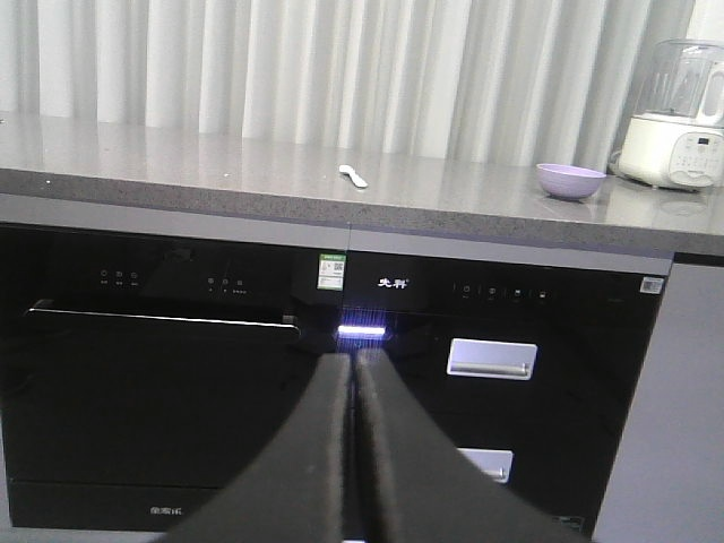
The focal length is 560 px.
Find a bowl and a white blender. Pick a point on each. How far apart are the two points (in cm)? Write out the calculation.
Bowl: at (563, 181), depth ≈ 109.4 cm
White blender: at (672, 149), depth ≈ 136.4 cm
Difference in the image plane ≈ 37.7 cm
Depth difference = 136.4 − 109.4 = 27.0 cm
Straight-line distance = √(difference in the image plane² + depth difference²) = √(37.7² + 27.0²) = 46.4 cm
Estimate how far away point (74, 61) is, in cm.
144.3
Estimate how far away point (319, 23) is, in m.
1.422
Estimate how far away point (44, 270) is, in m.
0.919
